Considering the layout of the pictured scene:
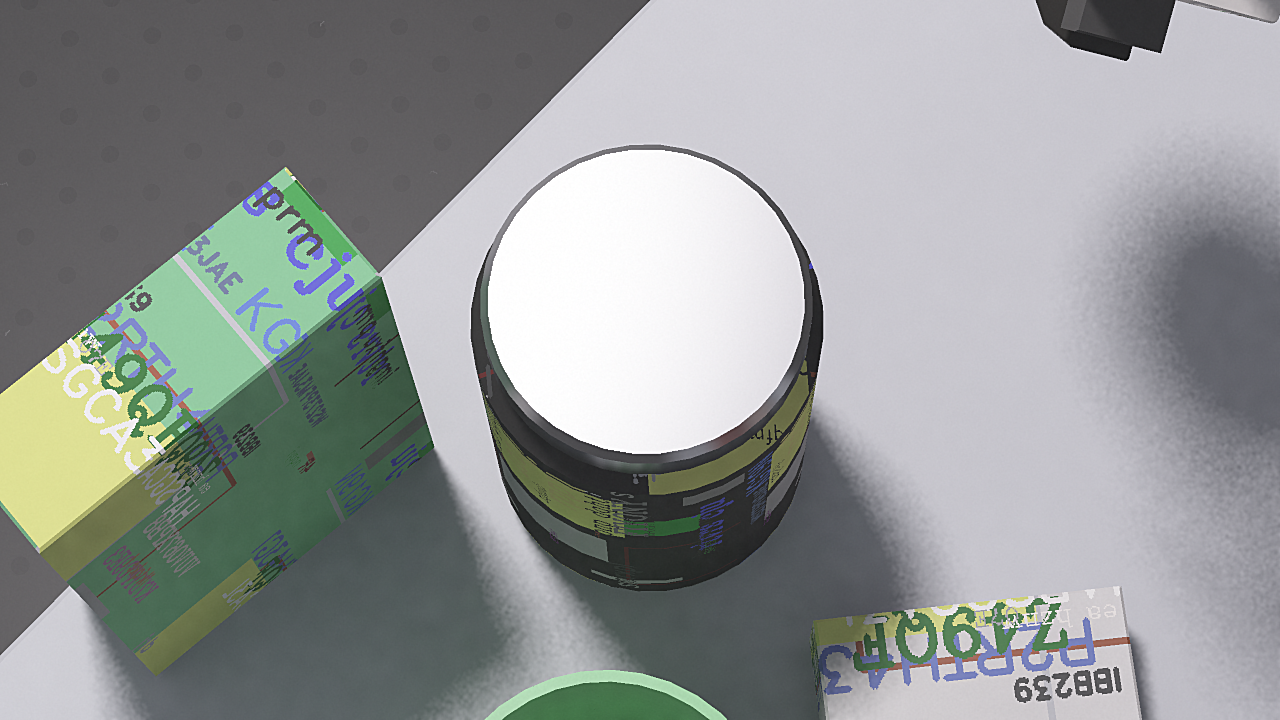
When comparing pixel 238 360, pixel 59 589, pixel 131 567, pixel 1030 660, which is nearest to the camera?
pixel 238 360

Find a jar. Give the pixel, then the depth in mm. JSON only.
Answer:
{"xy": [648, 364], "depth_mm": 758}

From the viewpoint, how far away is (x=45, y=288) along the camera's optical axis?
167.5cm

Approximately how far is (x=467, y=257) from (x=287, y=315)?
0.605 feet

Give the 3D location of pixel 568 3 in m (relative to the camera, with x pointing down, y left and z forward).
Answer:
(-0.190, 0.038, 1.713)

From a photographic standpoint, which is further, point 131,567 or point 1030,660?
point 1030,660

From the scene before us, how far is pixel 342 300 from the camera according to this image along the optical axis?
2.425 feet

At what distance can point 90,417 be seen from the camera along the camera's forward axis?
0.73 m

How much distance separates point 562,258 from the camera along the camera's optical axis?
765mm

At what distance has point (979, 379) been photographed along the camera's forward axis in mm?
908

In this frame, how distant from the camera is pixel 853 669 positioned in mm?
856

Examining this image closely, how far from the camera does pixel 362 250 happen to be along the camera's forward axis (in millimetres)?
1678

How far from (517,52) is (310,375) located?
957 mm

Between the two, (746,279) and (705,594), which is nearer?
(746,279)

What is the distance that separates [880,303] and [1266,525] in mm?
125

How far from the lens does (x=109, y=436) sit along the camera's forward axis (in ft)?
2.40

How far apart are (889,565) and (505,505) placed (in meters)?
0.11

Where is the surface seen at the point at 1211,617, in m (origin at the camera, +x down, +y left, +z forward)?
(0.071, -0.158, 0.890)
